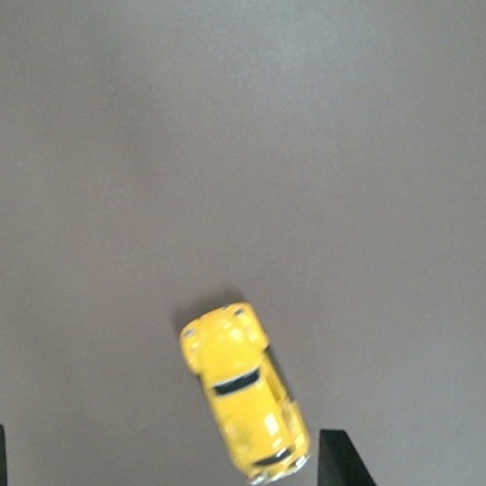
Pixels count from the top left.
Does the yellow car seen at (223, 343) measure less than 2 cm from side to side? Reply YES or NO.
NO
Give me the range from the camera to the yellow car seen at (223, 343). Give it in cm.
29.3 cm
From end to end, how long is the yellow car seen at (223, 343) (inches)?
4.1 in
